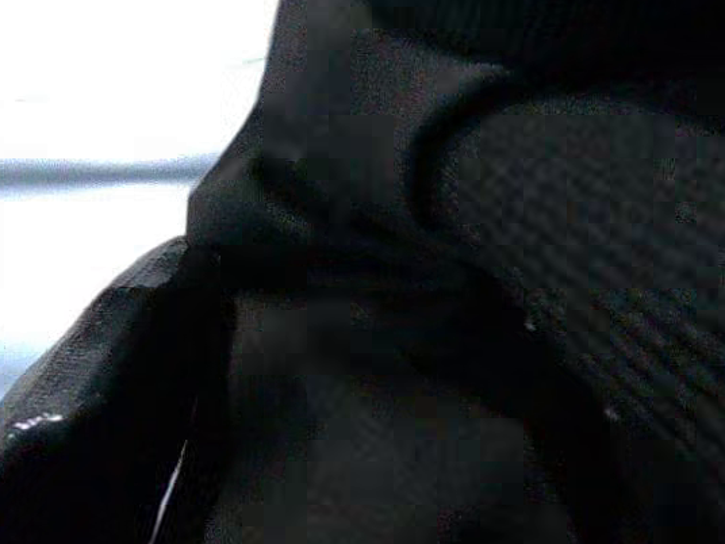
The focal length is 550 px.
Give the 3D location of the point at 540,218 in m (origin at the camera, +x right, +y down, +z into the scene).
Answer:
(0.016, -0.005, 0.051)

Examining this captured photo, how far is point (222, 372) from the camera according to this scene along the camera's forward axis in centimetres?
8.9

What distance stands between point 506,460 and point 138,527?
0.050m

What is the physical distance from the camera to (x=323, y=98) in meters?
0.076

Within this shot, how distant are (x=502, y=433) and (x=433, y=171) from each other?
43 mm

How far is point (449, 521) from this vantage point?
76mm

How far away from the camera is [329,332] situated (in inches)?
3.53

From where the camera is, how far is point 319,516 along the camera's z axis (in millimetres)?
76

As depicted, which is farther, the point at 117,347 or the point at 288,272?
the point at 288,272

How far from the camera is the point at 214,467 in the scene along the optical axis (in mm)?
80

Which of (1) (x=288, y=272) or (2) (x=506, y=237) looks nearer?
(2) (x=506, y=237)

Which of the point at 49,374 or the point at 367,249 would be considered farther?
the point at 367,249

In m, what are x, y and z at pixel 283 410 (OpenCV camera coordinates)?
(-0.012, 0.021, 0.084)

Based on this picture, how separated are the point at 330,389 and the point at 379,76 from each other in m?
0.047

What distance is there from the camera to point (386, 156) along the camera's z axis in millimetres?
62

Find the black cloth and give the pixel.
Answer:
[568, 280]

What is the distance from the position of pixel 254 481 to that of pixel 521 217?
0.053 m

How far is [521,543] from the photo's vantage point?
0.243ft
